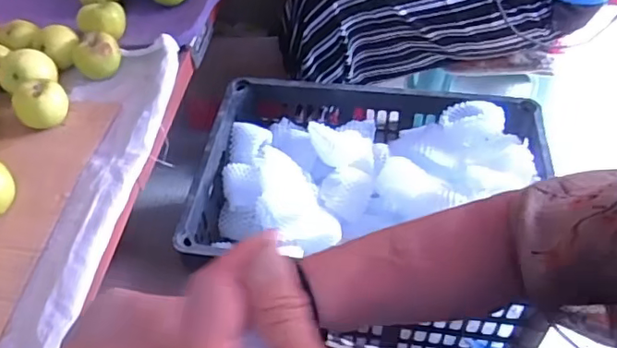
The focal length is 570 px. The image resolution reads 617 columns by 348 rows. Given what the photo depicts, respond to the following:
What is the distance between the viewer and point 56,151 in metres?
0.64

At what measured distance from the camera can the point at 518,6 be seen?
91.1 centimetres

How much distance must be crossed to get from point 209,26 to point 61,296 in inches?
19.08

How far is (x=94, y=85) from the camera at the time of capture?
73.2cm

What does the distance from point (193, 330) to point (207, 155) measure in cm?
61.6

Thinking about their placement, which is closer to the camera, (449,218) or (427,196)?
(449,218)

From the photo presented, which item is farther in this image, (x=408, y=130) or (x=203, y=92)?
(x=203, y=92)

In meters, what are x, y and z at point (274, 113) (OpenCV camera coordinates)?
(-0.057, -0.103, 0.949)

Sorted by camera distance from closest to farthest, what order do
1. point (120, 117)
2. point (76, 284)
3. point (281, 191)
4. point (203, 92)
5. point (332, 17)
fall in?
point (76, 284)
point (120, 117)
point (281, 191)
point (332, 17)
point (203, 92)

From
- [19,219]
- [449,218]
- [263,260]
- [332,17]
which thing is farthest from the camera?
[332,17]

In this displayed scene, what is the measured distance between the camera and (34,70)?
68.8cm

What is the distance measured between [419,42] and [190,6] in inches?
15.06

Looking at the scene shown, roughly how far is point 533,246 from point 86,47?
0.59 m

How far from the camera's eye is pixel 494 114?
33.45 inches

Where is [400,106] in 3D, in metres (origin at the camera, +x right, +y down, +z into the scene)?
(0.144, -0.107, 0.904)

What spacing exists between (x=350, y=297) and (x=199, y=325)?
0.530ft

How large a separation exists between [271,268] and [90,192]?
41.7 centimetres

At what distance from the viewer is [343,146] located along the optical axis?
2.842ft

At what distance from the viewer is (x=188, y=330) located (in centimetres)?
22.1

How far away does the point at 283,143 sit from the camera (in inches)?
36.82

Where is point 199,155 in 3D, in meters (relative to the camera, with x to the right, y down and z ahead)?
(-0.241, -0.040, 1.228)

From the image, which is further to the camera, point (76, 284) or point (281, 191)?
point (281, 191)

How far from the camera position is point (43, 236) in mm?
560
